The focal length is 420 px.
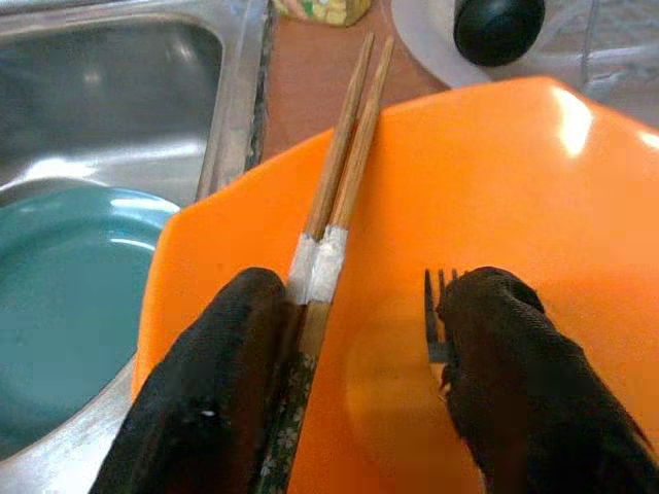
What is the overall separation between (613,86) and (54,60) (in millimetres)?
457

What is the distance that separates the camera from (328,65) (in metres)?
0.306

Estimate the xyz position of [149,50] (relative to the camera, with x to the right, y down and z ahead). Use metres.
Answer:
(-0.162, -0.176, 0.377)

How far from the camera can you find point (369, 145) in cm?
15.3

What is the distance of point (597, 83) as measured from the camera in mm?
226

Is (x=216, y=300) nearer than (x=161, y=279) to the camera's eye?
Yes

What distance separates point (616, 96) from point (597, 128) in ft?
0.373

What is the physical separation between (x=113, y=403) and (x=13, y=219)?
265 millimetres

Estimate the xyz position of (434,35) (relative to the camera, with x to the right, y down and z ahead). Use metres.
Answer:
(0.074, -0.142, 0.283)

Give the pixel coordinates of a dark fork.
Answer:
[438, 352]

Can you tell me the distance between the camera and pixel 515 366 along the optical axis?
0.069 metres

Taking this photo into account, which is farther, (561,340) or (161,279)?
(161,279)

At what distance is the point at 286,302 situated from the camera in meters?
0.103

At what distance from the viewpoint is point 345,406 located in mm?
162

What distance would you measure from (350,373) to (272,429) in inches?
3.56

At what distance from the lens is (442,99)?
15.6 cm

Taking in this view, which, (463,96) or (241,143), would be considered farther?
(241,143)

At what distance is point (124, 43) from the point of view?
37.5 cm
